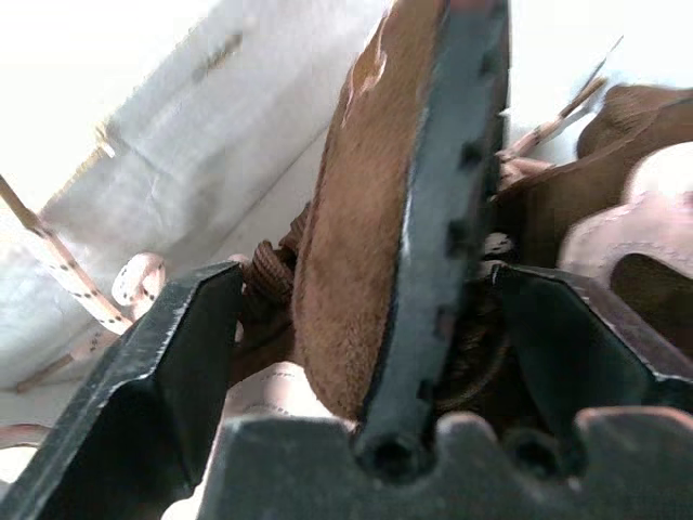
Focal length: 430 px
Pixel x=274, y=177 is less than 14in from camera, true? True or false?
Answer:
True
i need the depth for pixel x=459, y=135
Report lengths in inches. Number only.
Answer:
2.4
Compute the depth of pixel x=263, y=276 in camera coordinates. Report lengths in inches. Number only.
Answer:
4.6
